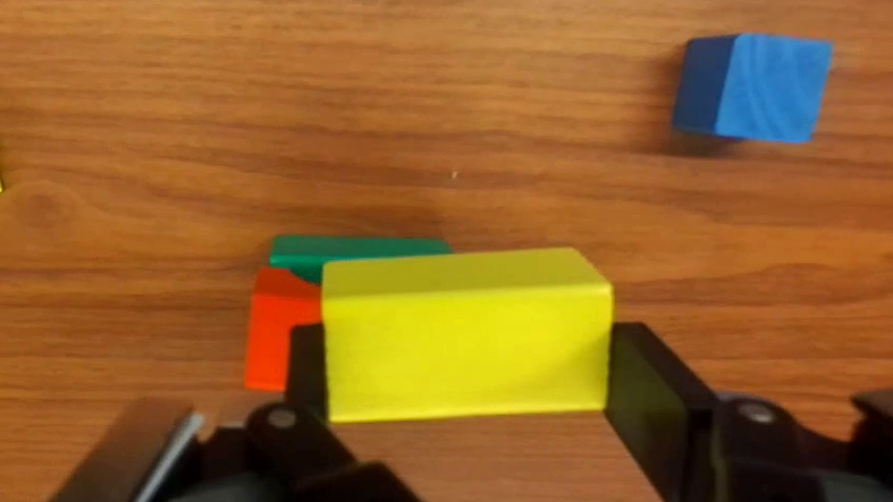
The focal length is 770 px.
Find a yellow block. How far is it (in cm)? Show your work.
Position in the image: (469, 333)
Opposite edges: (465, 253), (472, 414)
Size in pixels = sqrt((472 - 465)**2 + (414 - 253)**2) = 161 px
Actual size ~ 3.7 cm
Distance from the camera = focal length * actual size / size in pixels = 770 * 3.7 / 161 = 17.7 cm
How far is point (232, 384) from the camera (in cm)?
28.8
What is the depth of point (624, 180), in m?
0.268
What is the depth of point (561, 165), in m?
0.266
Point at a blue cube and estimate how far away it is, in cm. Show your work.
Position in the image: (754, 75)
Opposite edges: (747, 136), (757, 35)
Size in pixels = sqrt((757 - 747)**2 + (136 - 35)**2) = 101 px
Actual size ~ 2.9 cm
Distance from the camera = focal length * actual size / size in pixels = 770 * 2.9 / 101 = 22.1 cm
